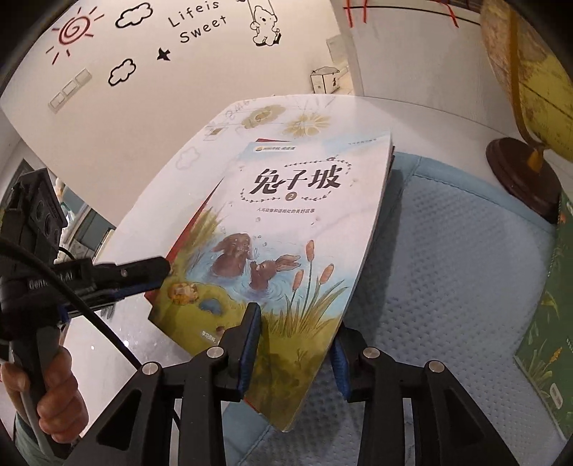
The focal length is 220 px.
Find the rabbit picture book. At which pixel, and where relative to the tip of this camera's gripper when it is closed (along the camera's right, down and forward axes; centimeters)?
[286,222], offset (-0.3, -5.7, 2.4)

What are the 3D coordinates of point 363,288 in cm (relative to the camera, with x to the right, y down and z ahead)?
(5.2, 2.5, 14.6)

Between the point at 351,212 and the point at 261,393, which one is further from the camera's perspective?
the point at 351,212

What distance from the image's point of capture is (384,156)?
0.502ft

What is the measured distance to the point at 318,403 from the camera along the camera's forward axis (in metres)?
0.118

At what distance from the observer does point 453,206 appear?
0.149 m

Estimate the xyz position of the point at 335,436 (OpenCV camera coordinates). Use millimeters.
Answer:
(30, 119, 103)

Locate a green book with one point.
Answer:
[548,322]

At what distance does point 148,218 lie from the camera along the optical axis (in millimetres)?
310

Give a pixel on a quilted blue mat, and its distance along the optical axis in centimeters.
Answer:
(447, 251), 13.5 centimeters

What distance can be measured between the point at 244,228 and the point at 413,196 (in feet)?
0.480

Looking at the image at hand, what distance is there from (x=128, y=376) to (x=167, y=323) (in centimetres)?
13.6

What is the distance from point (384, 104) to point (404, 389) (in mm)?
374

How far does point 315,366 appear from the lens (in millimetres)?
93

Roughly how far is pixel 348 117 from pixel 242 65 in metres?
1.524

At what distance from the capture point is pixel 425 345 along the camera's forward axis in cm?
11.3

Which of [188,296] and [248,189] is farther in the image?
[248,189]

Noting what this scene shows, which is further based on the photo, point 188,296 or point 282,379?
point 188,296

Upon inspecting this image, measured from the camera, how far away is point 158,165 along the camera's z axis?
1.043 meters

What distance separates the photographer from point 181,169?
0.352m
